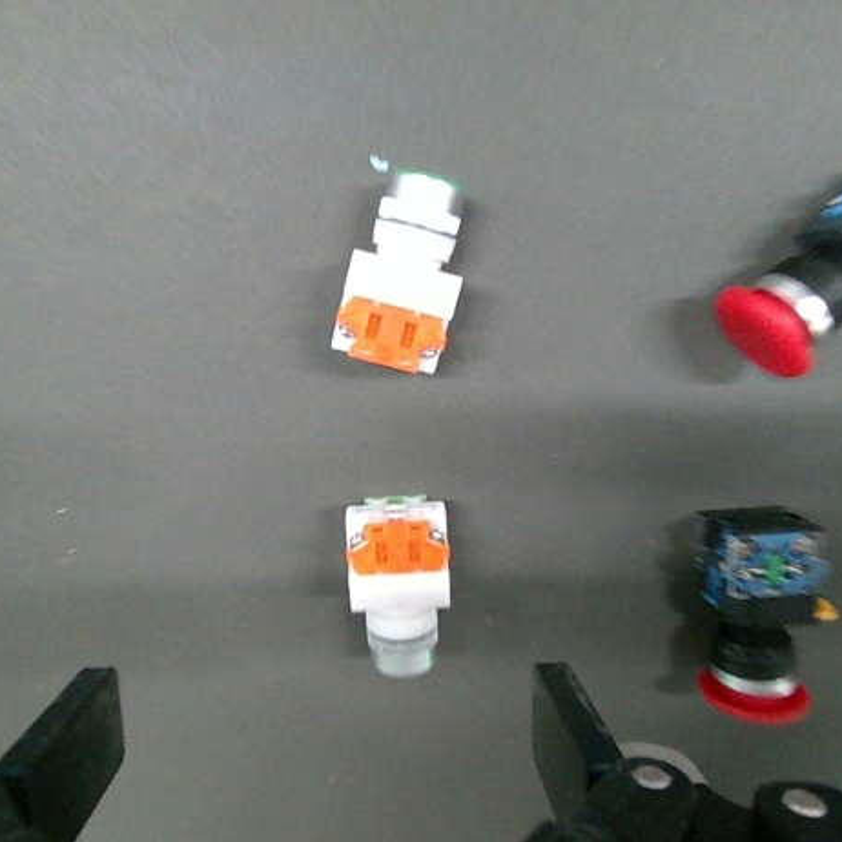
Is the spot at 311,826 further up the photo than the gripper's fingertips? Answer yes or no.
No

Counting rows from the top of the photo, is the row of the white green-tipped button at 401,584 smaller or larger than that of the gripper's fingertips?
Smaller

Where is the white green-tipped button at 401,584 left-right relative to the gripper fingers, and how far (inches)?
Right 0.8 in

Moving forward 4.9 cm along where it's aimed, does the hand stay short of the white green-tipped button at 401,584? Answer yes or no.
Yes

